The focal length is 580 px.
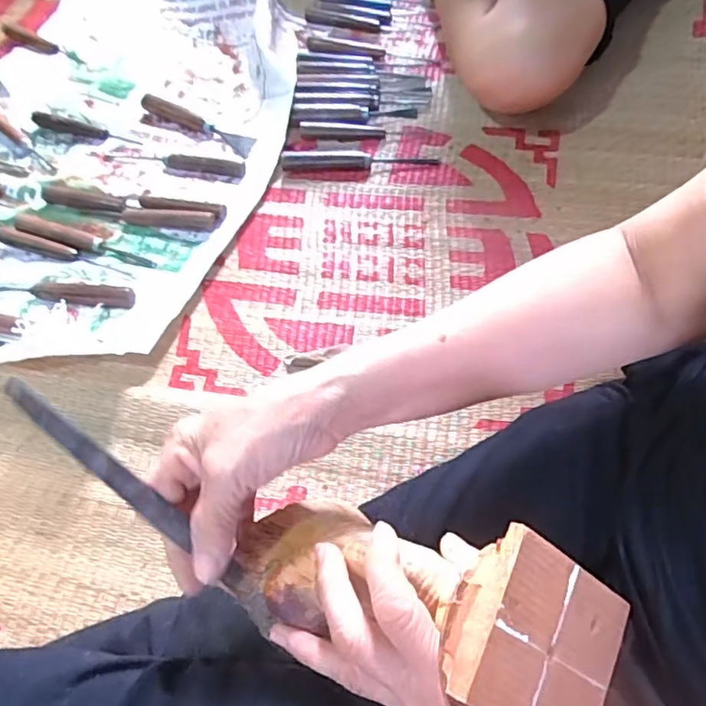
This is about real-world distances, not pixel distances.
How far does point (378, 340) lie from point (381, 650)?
159mm

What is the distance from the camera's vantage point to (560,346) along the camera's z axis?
33.2 cm

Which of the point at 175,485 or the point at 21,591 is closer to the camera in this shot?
the point at 175,485

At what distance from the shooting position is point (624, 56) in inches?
28.67

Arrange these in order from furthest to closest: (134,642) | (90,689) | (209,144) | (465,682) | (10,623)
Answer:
(209,144) > (10,623) > (134,642) > (90,689) > (465,682)

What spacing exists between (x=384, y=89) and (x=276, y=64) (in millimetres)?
137

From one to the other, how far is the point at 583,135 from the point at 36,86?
2.311 ft

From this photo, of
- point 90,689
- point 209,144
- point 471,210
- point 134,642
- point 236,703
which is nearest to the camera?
point 236,703

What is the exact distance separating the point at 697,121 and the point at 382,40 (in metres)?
0.410

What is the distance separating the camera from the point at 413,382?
0.323m

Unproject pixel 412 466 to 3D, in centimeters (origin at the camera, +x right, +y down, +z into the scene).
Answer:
(5.4, 10.4, 53.1)

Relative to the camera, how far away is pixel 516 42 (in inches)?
23.84

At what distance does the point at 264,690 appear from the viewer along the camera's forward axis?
32.0 centimetres

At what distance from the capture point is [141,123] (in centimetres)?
73.6

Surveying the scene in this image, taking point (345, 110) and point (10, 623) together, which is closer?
point (10, 623)

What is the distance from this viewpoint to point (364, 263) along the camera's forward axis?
638 mm

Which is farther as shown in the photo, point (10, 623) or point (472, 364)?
point (10, 623)

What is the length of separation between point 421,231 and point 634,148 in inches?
10.64

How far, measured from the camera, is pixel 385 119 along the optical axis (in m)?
0.719

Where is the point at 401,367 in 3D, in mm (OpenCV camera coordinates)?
(27, 8, 318)

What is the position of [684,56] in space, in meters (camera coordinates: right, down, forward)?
(0.418, -0.374, 0.730)

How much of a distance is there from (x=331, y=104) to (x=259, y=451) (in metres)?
0.561

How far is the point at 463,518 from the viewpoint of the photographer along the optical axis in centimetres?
38.9
